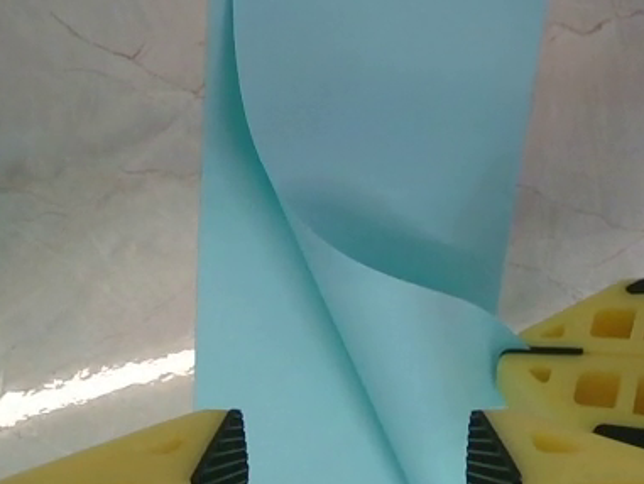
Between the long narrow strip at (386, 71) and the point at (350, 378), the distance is 8.0cm.
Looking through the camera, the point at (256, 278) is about 15.6cm away.
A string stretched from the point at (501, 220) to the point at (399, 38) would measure 6.7cm.
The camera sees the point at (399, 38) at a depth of 16.2cm.
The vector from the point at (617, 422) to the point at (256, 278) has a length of 8.5cm.
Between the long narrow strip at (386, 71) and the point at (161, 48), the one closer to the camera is the point at (161, 48).
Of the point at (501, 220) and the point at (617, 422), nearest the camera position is the point at (617, 422).
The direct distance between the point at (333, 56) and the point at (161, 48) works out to 4.2cm.
